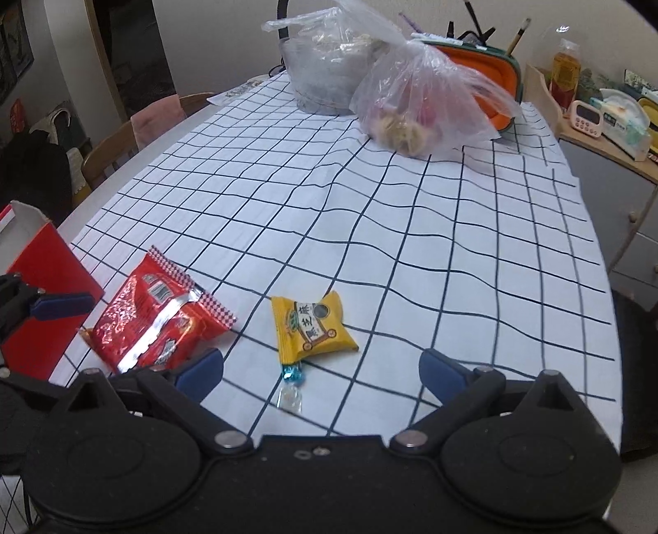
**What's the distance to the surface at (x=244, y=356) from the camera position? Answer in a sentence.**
The range from the camera to the surface at (x=244, y=356) is 8.7in.

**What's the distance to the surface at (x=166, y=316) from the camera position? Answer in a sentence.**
The range from the camera to the surface at (x=166, y=316) is 7.9in.

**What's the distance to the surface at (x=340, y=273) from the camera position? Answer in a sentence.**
The range from the camera to the surface at (x=340, y=273) is 10.2in.

